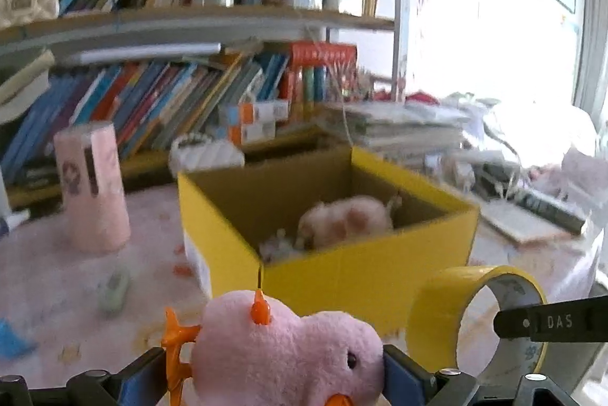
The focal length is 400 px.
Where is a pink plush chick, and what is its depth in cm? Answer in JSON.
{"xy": [290, 368], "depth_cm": 11.7}
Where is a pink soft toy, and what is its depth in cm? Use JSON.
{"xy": [345, 220], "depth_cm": 40.8}
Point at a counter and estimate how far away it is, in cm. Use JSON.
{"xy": [10, 273], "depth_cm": 45.1}
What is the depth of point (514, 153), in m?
1.430
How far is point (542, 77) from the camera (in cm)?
199.9
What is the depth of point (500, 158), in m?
0.705
